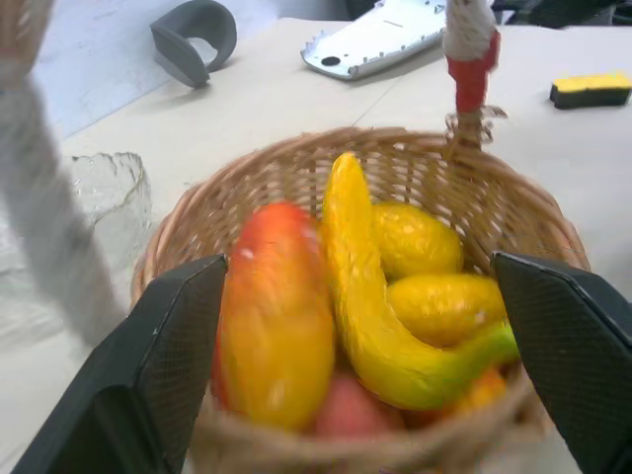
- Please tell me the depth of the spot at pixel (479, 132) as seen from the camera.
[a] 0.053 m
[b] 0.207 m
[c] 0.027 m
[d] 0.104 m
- b
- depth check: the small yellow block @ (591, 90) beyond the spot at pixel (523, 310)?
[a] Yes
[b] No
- a
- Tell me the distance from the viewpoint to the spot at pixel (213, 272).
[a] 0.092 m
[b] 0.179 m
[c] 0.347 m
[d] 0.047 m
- a
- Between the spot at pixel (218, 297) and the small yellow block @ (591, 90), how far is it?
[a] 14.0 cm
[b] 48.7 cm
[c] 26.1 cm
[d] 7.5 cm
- b
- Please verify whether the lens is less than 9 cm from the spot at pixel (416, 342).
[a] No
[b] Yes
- a
